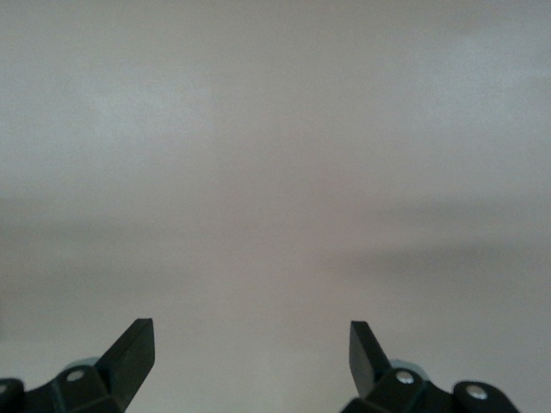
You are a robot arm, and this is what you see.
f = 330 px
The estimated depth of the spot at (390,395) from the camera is 9.6cm.
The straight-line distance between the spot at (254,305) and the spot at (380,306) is 20.3cm.
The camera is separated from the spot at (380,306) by 53.5cm.
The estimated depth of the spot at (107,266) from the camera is 54.4cm.
